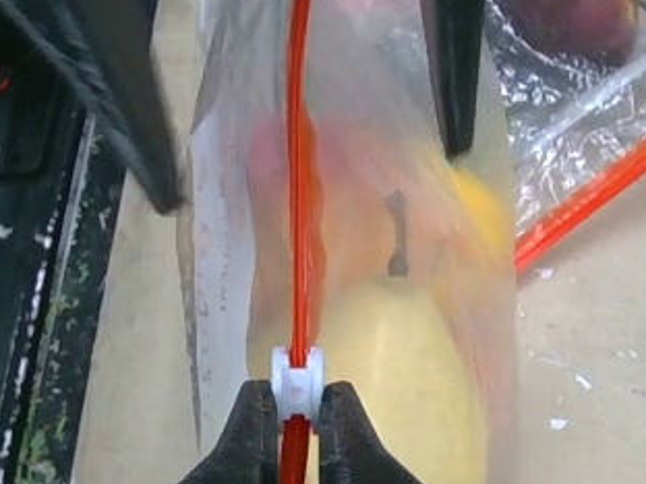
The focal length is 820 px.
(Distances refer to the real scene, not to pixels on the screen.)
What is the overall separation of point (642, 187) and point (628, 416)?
0.366 feet

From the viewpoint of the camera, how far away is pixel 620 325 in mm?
364

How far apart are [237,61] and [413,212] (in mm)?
55

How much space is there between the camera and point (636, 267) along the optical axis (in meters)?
0.374

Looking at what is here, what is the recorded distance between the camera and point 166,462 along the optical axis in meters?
0.382

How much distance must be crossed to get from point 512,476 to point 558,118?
0.534 feet

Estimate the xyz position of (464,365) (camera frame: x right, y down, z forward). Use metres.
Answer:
(0.034, 0.030, 0.196)

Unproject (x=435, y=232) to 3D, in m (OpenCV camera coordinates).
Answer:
(0.028, -0.002, 0.205)

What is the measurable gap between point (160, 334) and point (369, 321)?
0.249m

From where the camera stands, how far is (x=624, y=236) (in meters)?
0.381

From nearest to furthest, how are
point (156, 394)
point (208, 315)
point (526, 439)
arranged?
point (208, 315)
point (526, 439)
point (156, 394)

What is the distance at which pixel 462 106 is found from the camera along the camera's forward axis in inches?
6.32

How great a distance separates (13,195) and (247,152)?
0.327 m

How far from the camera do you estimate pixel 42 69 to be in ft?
1.604

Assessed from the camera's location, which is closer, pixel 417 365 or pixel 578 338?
pixel 417 365

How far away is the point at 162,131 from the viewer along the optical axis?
0.168 metres

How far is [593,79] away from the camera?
37.7 centimetres

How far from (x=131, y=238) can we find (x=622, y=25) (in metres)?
0.265

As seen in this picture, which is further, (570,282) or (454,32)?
(570,282)

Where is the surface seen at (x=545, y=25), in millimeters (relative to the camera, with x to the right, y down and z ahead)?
(99, -96, 373)

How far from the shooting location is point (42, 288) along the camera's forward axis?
0.439 meters

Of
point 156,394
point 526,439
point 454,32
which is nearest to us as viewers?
point 454,32

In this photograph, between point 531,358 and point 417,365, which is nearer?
point 417,365
